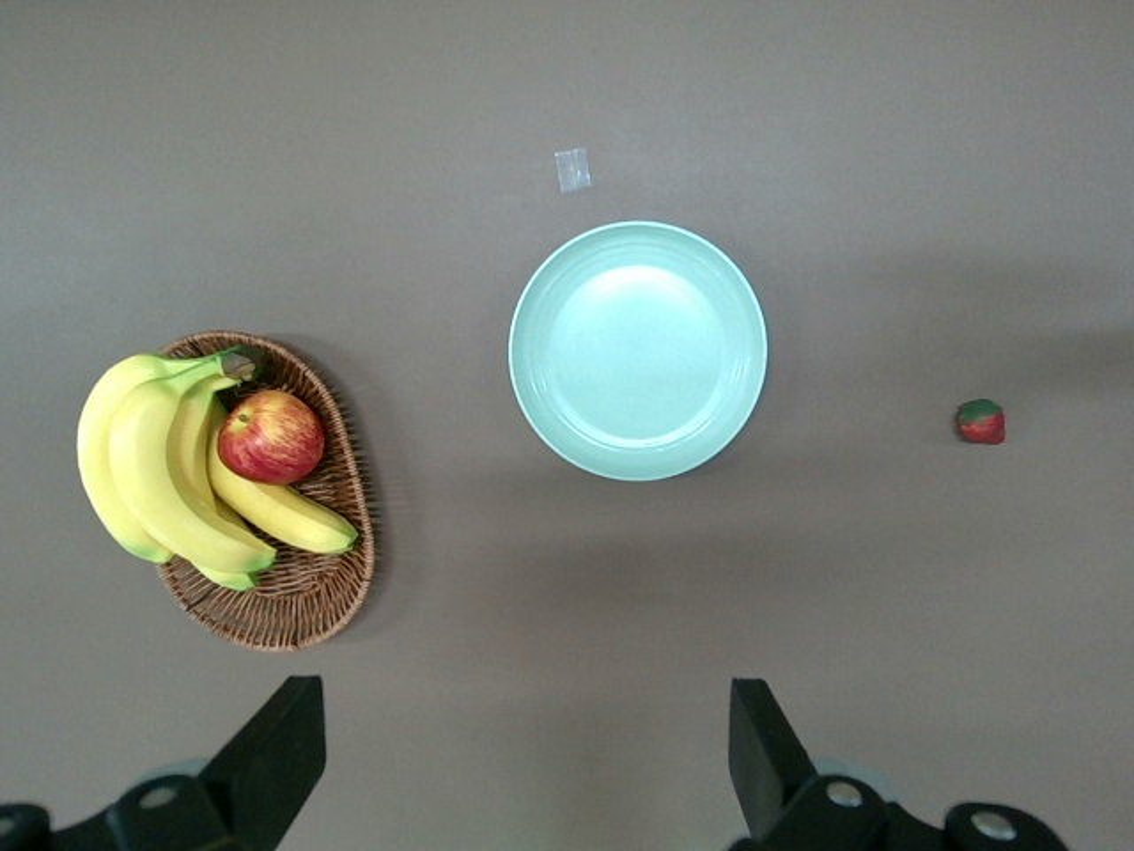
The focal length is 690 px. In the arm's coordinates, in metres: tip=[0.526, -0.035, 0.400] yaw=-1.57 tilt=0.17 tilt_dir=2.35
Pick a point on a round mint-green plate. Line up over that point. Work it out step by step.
Round mint-green plate: at (640, 335)
Going straight down, the gripper lands at: (619, 409)
Error right in the image ≈ 0.017 m
Error up in the image ≈ 0.058 m
Image right, in the arm's axes = (cos(yaw), sin(yaw)) = (cos(-1.57), sin(-1.57)) = (0.001, -1.000)
Image up, in the arm's axes = (-sin(yaw), cos(yaw)) = (1.000, 0.001)
Move = error right × image right + error up × image up = 0.017 × (0.001, -1.000) + 0.058 × (1.000, 0.001) = (0.058, -0.017) m
Goal = tip + move = (0.526, -0.035) + (0.058, -0.017) = (0.584, -0.052) m
Distance to move = √(0.058² + (-0.017)²) = 0.060 m
Lined up before the move (within 0.02 m)? 0.060 ≥ 0.02, so no
